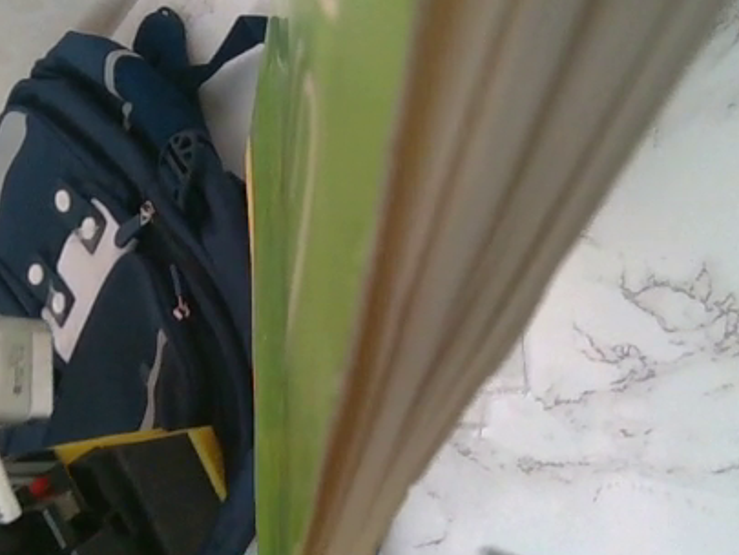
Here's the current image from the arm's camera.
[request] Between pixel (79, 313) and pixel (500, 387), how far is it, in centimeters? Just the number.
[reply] 27.1
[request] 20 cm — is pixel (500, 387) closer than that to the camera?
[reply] Nope.
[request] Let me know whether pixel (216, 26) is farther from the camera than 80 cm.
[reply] Nope.
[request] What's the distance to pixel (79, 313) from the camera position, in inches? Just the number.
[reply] 17.2
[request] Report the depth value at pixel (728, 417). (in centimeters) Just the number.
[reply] 25.5
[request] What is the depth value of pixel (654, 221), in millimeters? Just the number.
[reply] 275
